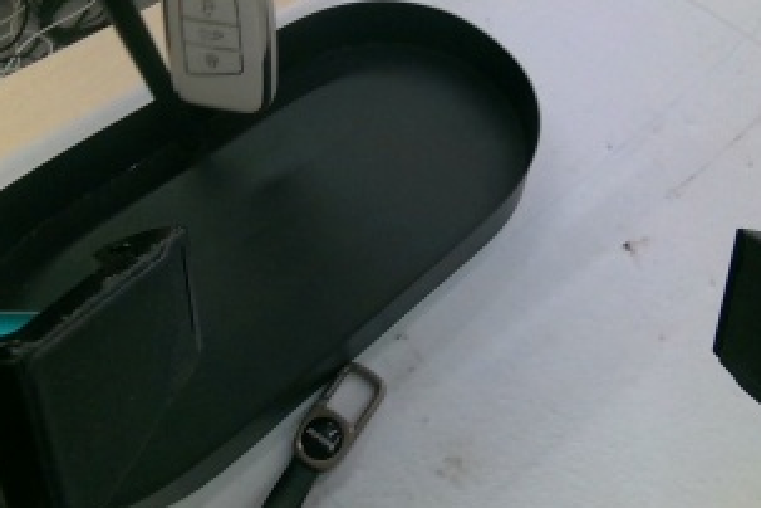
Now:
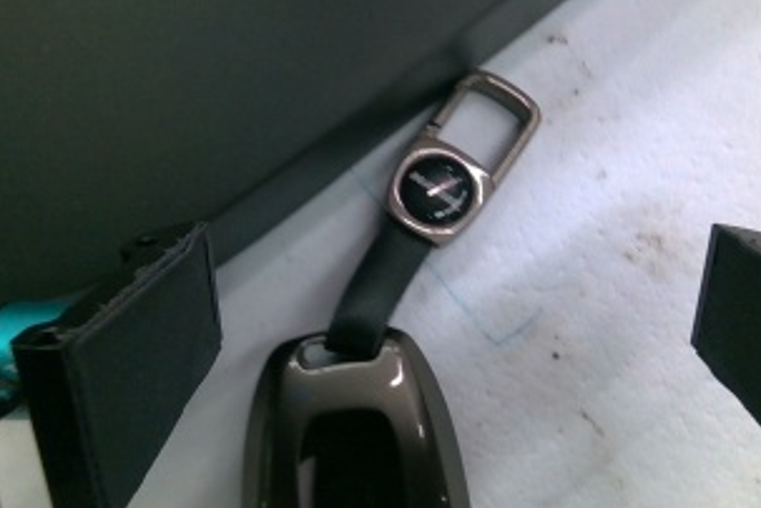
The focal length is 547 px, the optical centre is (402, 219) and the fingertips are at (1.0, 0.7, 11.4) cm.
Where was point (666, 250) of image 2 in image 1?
[463, 468]
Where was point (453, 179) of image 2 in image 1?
[332, 431]
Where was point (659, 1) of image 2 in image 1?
[463, 308]
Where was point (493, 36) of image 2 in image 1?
[363, 339]
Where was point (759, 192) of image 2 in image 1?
[522, 427]
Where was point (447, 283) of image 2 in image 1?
[330, 494]
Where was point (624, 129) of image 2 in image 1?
[439, 391]
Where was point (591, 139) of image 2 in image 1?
[419, 399]
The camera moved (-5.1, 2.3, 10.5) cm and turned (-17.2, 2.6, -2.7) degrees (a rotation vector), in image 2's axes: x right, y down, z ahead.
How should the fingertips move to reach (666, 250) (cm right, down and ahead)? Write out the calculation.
In image 1: (463, 468)
Lens distortion: small
Without the rotation = (463, 468) rotated by (17.2, -2.6, 2.7) degrees = (427, 290)
Parallax in x = 427 - 666 = -239 px
Pixels from centre = 427 - 402 = 25 px
Depth = (focal length * move right - pixels from centre * move ahead) / parallax = (547 * (-5.1) - 25 * 10.5) / (-239) = (-2789.7 - 262.5) / (-239) = -3052.2 / (-239) = 12.8 cm
Right of the camera = (x - centre x) * depth / focal length = (666 - 402) * 12.8 / 547 = 6.2 cm
Down from the camera = (y - centre y) * depth / focal length = (250 - 219) * 12.8 / 547 = 0.7 cm
Offset = (right, down, depth) - fingertips = (6.2, 0.7, 12.8) - (1.0, 0.7, 11.4) = (5.2, 0.0, 1.4) cm
Between the fingers? no
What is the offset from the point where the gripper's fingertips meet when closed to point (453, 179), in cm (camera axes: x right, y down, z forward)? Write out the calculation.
In image 1: (332, 431)
Lens distortion: small
Without the rotation = (332, 431) rotated by (17.2, -2.6, 2.7) degrees = (306, 254)
Parallax in x = 306 - 453 = -147 px
Pixels from centre = 306 - 402 = -96 px
Depth = (focal length * move right - pixels from centre * move ahead) / parallax = (547 * (-5.1) - (-96) * 10.5) / (-147) = (-2789.7 - (-1008)) / (-147) = -1781.7 / (-147) = 12.1 cm
Right of the camera = (x - centre x) * depth / focal length = (453 - 402) * 12.1 / 547 = 1.1 cm
Down from the camera = (y - centre y) * depth / focal length = (179 - 219) * 12.1 / 547 = -0.9 cm
Offset = (right, down, depth) - fingertips = (1.1, -0.9, 12.1) - (1.0, 0.7, 11.4) = (0.1, -1.6, 0.7) cm
Between the fingers? maybe
